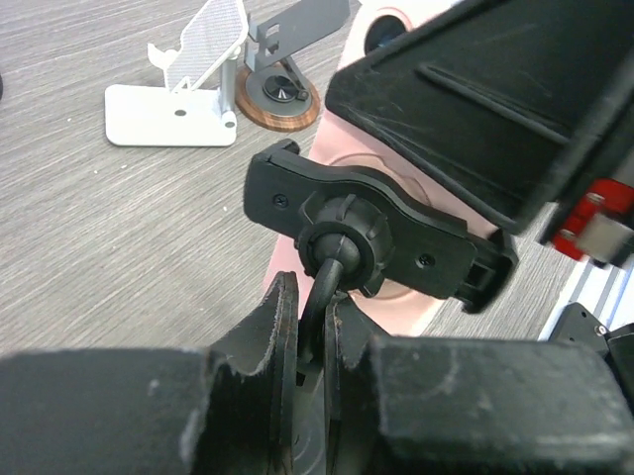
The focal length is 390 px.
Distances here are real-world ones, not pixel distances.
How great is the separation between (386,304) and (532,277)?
1.098ft

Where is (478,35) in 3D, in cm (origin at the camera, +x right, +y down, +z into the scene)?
(4.1, -5.3, 9.9)

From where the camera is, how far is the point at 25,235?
277 millimetres

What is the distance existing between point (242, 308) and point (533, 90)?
0.253m

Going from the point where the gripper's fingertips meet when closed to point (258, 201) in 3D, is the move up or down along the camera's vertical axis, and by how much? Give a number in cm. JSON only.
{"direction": "up", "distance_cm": 3.0}

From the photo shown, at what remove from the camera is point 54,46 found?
35.6cm

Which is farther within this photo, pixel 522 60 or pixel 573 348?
pixel 522 60

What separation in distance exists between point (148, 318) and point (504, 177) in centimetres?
25.7

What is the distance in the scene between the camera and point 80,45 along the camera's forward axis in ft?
1.199

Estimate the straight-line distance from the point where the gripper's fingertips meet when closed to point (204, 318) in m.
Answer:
0.168

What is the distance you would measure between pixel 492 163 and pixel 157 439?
3.96 inches

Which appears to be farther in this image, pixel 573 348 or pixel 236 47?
pixel 236 47

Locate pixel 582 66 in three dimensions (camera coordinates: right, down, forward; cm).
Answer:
(6.0, -3.9, 8.7)

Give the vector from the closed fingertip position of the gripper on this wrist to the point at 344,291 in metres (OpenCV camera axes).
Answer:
(0.012, -0.002, -0.027)

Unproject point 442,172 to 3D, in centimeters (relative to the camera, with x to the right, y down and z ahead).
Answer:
(3.6, -1.9, 11.1)

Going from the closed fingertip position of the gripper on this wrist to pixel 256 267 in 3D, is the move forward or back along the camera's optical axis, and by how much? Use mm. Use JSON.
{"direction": "forward", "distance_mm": 172}

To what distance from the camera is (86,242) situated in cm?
28.8

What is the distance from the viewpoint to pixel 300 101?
1.333ft

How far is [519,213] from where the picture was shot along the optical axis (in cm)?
9.6

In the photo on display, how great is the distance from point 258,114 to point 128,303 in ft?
0.709

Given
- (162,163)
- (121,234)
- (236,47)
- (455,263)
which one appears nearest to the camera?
(455,263)

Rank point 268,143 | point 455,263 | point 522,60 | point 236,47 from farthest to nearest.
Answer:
1. point 268,143
2. point 236,47
3. point 455,263
4. point 522,60

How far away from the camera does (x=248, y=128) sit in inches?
15.13

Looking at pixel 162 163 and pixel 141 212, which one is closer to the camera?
pixel 141 212

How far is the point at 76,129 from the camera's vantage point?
32.6 cm

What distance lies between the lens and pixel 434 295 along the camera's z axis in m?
0.131

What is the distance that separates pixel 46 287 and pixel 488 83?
29.5 cm
